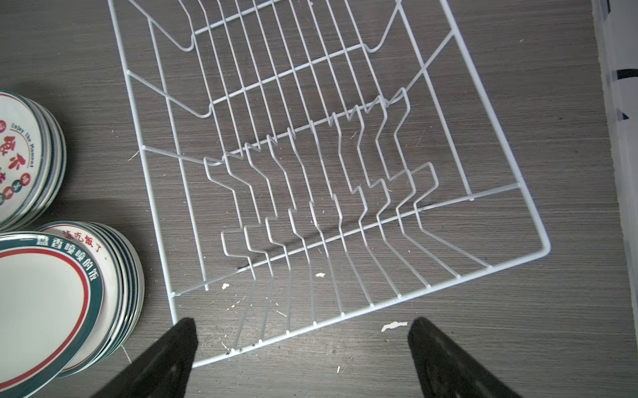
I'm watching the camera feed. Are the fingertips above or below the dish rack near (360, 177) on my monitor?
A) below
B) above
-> A
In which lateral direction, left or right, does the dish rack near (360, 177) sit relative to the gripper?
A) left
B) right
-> B
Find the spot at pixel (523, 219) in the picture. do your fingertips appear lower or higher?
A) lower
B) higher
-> A
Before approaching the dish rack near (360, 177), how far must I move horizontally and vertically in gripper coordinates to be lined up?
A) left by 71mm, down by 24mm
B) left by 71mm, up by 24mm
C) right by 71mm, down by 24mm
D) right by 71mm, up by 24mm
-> C
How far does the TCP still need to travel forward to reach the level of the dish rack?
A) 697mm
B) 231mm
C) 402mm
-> B
